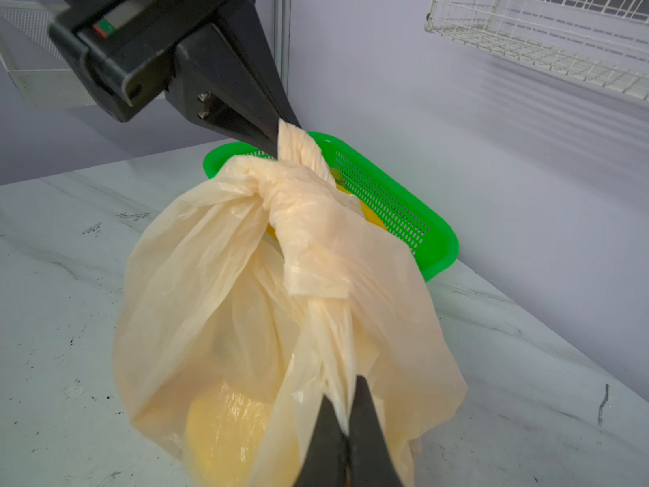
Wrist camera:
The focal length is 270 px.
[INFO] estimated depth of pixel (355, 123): 60.1 centimetres
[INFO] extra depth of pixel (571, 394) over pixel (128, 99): 22.5 centimetres
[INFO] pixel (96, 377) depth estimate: 31.0 centimetres
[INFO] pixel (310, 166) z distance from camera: 14.4 centimetres
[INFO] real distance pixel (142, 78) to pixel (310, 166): 7.8 centimetres
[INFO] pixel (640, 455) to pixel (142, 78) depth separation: 18.9 centimetres
